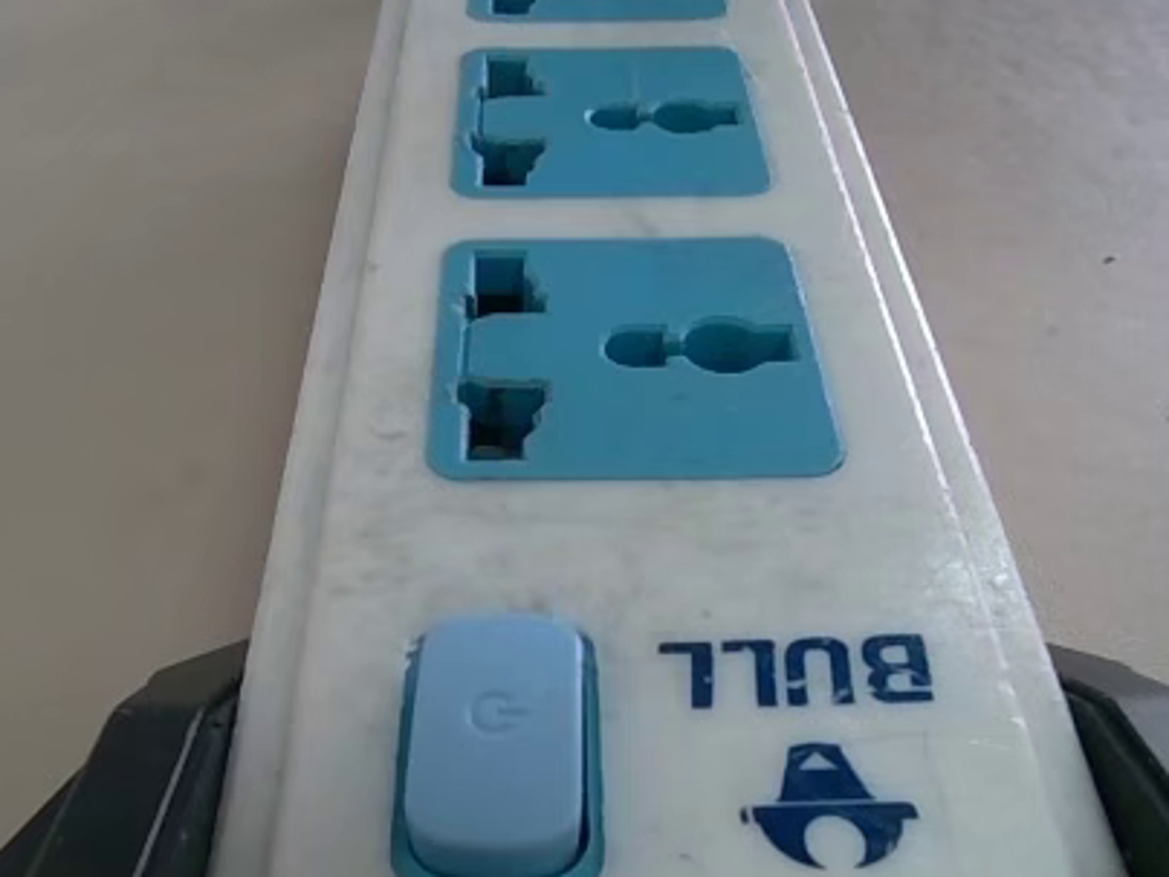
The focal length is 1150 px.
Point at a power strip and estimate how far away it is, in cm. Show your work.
Position in the image: (652, 444)
Opposite edges: (241, 713), (964, 449)
Size in the image = sqrt((964 - 241)**2 + (713 - 449)**2) = 770 px
True size ~ 5.8 cm
Depth = focal length * true size / size in the image = 1150 * 5.8 / 770 = 8.7 cm
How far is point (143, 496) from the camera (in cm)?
12.8
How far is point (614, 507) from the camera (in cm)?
8.6
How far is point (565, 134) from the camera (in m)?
0.121
